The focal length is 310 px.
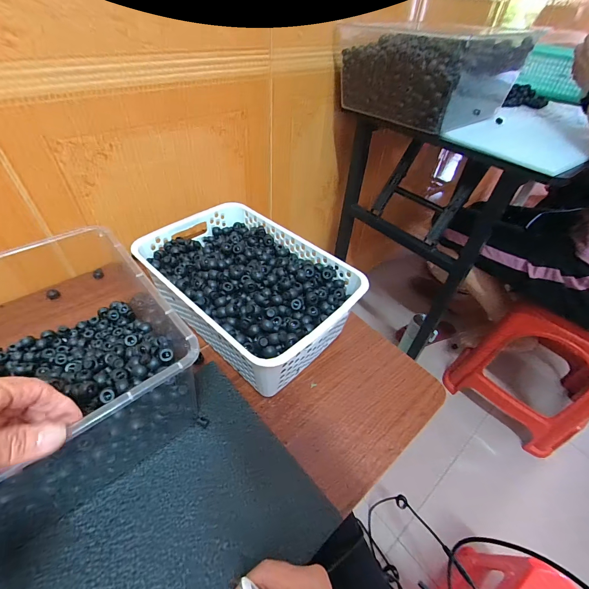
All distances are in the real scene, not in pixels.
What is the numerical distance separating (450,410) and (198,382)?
0.910 m

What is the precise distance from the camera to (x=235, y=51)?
52.1cm

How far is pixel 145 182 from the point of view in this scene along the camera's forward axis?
54.6cm

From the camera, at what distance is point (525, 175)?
0.520m

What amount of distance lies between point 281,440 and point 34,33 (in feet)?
1.886

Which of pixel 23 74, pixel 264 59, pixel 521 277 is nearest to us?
pixel 23 74

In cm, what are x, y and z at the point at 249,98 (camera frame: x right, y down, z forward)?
(-8.5, -36.9, 58.0)

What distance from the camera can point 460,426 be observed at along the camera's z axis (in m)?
0.983

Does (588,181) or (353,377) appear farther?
(588,181)

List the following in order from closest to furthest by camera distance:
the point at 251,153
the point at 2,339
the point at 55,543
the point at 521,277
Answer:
the point at 55,543, the point at 2,339, the point at 251,153, the point at 521,277

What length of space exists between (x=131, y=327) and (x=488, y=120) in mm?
772

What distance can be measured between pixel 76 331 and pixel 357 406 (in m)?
0.426

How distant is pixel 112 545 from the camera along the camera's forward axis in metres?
0.295

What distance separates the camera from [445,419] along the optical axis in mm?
1015

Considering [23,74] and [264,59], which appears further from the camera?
[264,59]

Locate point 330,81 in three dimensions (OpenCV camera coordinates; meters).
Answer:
(0.076, -0.458, 0.661)

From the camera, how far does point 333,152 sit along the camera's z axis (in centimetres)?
80.3

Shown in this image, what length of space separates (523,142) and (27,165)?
800mm

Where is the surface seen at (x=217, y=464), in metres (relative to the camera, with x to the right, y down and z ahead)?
(-0.088, 0.194, 0.351)

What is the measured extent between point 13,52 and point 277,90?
396mm

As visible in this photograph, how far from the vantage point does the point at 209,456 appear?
1.167ft

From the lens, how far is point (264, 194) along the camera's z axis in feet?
2.402

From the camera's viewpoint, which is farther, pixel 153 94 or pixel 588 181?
pixel 588 181
